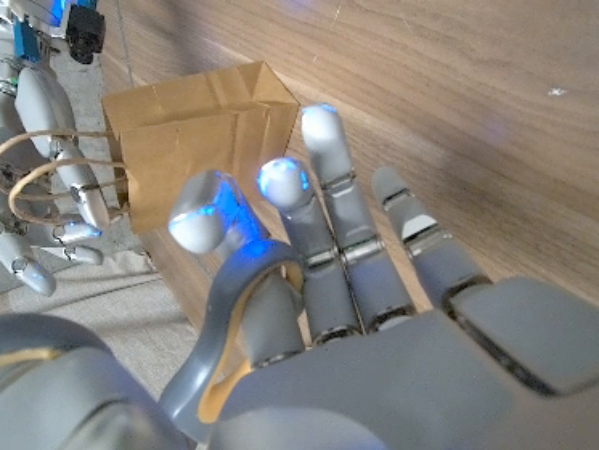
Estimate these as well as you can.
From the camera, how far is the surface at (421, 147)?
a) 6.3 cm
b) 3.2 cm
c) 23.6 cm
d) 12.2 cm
c)
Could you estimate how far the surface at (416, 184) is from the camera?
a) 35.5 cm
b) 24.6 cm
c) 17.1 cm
b)
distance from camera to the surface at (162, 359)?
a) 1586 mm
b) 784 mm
b)
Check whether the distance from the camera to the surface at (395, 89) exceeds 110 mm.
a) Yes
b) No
a)
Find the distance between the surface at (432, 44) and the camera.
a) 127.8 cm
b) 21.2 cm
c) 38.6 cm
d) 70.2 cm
b)
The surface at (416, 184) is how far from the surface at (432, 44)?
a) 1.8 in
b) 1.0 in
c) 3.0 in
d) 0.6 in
c)
